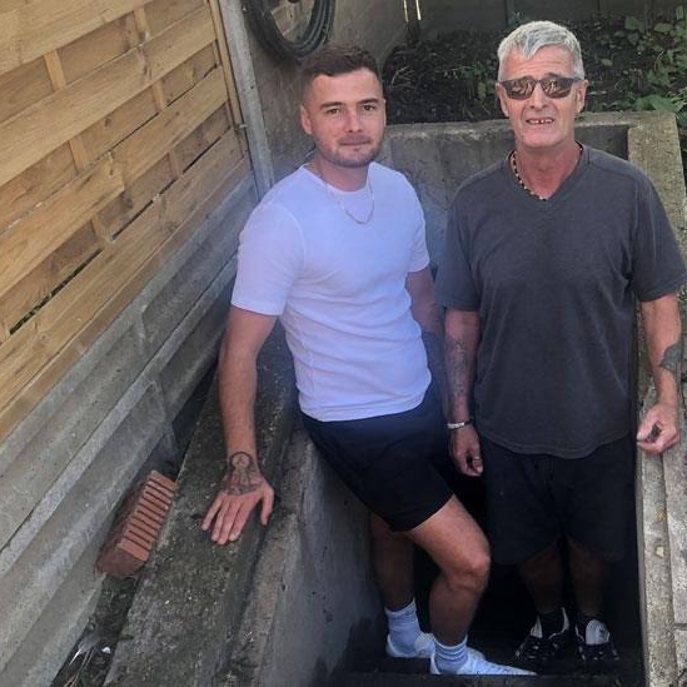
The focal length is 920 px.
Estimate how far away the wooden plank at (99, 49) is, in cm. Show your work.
Opposite edges: (61, 68), (131, 29)
Physical span ≈ 25.1 cm
Apparent span = sqrt((131 - 61)^2 + (68 - 29)^2) = 80 px
Depth = focal length * physical span / apparent span = 920 * 25.1 / 80 = 288.6 cm
